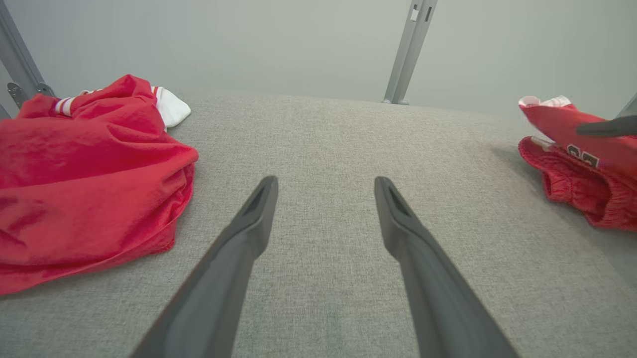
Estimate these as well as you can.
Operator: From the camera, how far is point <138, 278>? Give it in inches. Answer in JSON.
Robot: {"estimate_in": 5.9}
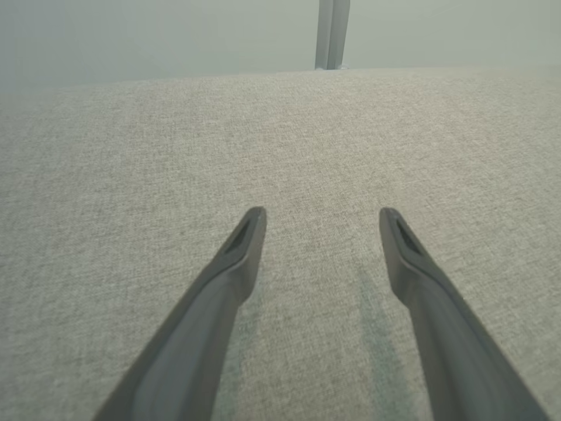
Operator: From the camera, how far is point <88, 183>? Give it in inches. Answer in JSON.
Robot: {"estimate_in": 6.1}
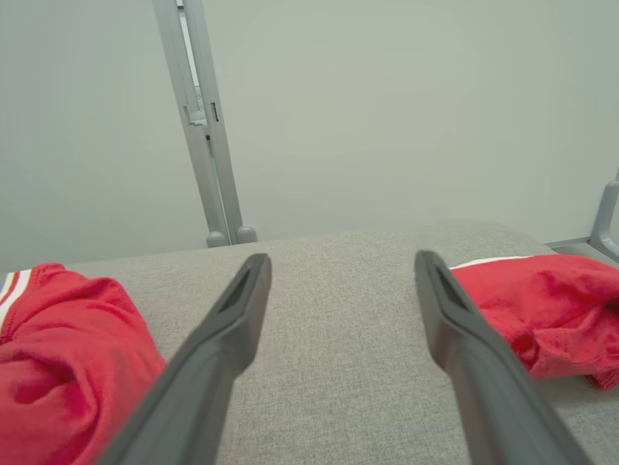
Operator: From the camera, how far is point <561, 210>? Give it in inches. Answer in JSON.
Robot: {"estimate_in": 35.5}
